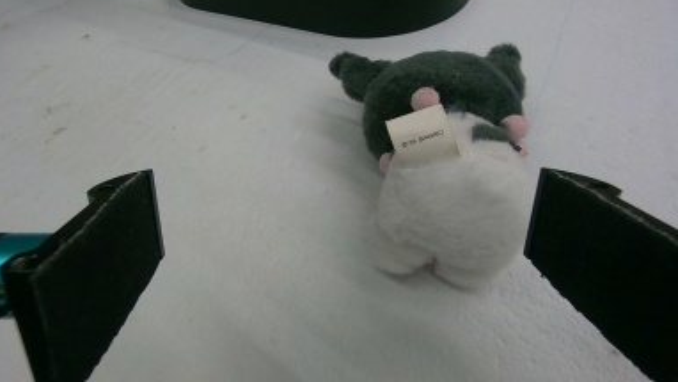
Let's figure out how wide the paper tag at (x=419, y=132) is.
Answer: 0.017 m
